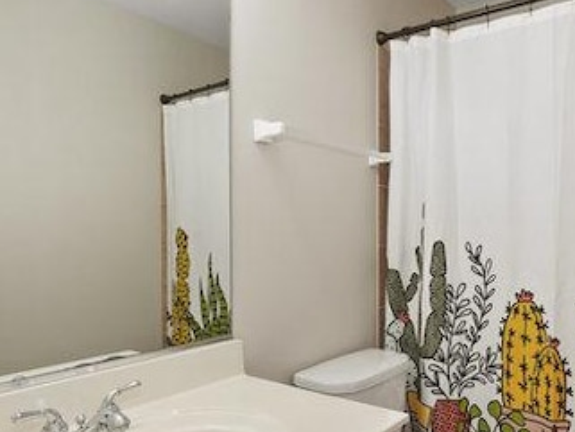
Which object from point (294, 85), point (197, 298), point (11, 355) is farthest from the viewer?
point (294, 85)

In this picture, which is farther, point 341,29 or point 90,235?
point 341,29

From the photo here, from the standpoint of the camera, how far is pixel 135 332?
3.97 ft

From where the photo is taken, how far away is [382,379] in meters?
1.57

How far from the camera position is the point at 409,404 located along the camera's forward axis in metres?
1.80

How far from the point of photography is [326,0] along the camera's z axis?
5.68ft

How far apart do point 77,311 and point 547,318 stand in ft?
4.51

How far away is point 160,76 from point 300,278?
29.0 inches

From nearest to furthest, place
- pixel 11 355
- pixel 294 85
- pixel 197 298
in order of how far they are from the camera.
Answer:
pixel 11 355
pixel 197 298
pixel 294 85

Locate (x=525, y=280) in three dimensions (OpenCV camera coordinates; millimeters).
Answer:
(835, 226, 1528)

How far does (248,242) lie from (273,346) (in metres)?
0.34

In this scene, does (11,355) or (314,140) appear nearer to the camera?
(11,355)

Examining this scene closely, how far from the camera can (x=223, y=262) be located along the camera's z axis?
1376mm

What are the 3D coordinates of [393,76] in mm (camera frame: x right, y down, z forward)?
(439, -561, 1898)

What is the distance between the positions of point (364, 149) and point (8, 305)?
122 cm

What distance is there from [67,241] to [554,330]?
4.71 ft

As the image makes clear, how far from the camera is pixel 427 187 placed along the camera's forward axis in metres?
1.78

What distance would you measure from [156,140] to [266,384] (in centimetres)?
68

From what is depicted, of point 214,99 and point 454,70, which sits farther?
point 454,70

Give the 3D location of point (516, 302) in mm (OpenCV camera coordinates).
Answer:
(810, 304, 1542)

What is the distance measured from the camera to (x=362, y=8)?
1888 millimetres

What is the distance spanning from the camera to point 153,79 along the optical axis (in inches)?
49.8

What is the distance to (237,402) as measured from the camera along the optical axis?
1158 mm
